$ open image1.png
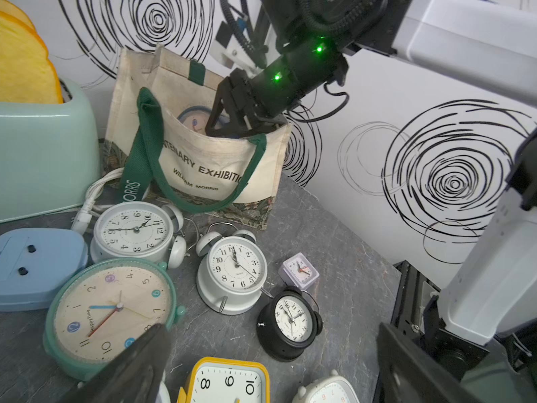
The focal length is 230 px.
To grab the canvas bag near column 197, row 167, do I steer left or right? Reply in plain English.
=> The canvas bag near column 197, row 167 is positioned to the gripper's left.
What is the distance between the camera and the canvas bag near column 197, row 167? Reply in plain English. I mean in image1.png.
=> From the lens, the canvas bag near column 197, row 167 is about 14.4 inches away.
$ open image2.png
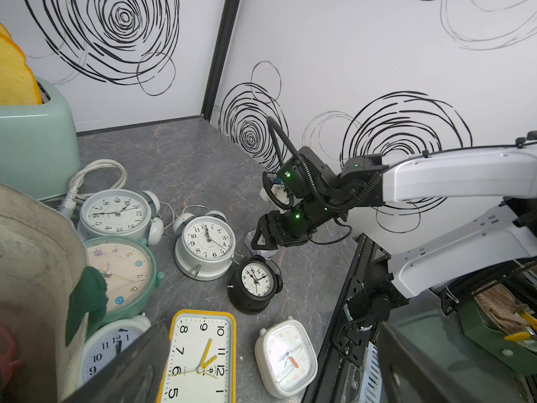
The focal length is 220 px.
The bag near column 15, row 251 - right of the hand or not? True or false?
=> false
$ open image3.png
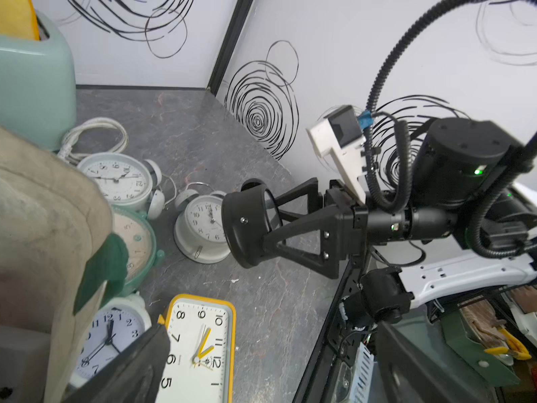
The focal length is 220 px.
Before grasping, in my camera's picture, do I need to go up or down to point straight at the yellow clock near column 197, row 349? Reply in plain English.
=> To point straight at the yellow clock near column 197, row 349, the robot's hand shifts in its camera picture down.
